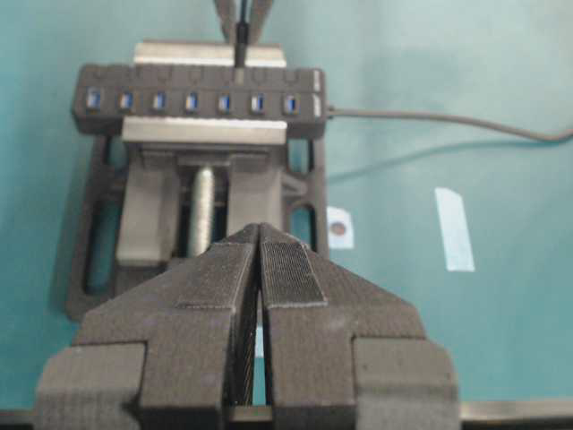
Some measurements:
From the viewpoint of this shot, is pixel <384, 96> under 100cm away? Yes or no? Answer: Yes.
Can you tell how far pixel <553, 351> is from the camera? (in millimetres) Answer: Around 338mm.
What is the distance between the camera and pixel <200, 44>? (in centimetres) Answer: Looks like 37.9cm.
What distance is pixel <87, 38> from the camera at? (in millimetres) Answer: It's roughly 436mm from the lens.
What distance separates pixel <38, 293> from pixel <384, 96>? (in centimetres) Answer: Around 27.3cm.
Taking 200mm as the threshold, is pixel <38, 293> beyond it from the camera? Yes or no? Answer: Yes.
